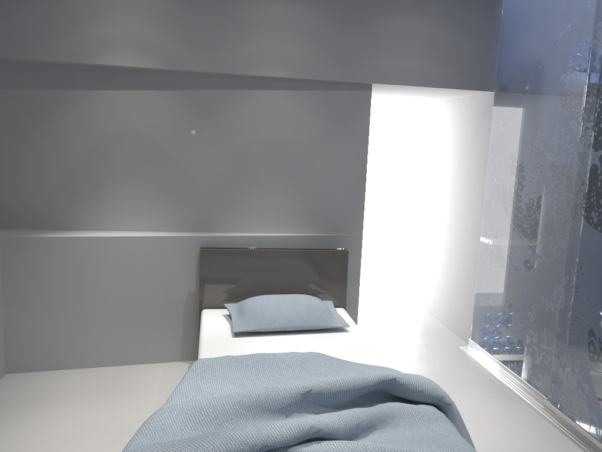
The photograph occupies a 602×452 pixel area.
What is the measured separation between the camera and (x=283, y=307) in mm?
3195

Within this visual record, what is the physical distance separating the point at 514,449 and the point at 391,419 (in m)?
1.13

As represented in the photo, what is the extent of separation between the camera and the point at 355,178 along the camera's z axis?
383cm

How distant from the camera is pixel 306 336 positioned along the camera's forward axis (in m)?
3.08

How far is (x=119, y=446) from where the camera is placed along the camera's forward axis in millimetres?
2637

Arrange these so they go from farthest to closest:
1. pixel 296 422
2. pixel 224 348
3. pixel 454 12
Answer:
pixel 454 12 > pixel 224 348 > pixel 296 422

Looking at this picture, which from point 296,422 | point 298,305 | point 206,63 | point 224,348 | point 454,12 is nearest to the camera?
point 296,422

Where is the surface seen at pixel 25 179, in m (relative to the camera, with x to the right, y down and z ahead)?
(-1.83, -0.31, 3.47)

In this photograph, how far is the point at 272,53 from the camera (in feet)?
11.6

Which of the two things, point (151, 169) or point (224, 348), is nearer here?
point (224, 348)

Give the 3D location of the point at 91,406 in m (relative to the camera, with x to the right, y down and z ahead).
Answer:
(-1.21, 1.04, 3.01)

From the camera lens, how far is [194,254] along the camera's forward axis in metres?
3.59

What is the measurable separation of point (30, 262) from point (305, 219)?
6.07ft

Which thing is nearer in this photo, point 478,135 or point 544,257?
point 544,257

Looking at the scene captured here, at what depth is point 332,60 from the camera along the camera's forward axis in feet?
11.9

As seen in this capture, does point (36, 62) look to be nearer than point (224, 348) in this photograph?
No

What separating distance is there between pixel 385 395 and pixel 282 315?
1.00m

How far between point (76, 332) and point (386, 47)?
288 cm

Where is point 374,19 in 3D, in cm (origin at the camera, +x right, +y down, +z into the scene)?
(52, -144, 364)

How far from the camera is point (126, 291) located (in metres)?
3.50

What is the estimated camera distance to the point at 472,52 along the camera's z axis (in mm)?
3821

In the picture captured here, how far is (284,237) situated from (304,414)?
178cm

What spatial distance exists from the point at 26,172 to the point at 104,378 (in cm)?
145
